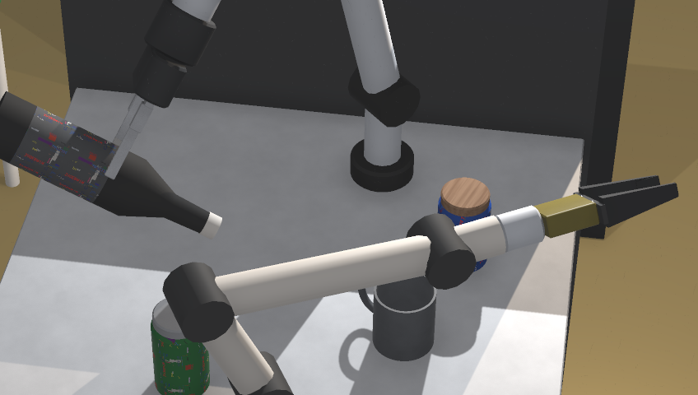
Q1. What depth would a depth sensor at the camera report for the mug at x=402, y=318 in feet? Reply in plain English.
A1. About 8.1 ft.

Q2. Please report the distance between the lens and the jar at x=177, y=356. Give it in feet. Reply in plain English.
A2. About 7.9 ft from the camera.

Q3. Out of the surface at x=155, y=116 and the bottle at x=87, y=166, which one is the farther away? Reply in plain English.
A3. The surface at x=155, y=116 is deeper.

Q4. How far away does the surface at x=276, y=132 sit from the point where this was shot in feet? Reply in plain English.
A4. Approximately 9.4 ft.

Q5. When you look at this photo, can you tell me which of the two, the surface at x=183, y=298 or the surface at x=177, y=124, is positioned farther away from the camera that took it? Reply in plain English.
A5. The surface at x=177, y=124 is further away.

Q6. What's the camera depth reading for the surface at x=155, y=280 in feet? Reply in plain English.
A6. 8.6 ft.

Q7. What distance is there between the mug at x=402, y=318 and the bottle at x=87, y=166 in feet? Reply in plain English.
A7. Around 1.4 ft.

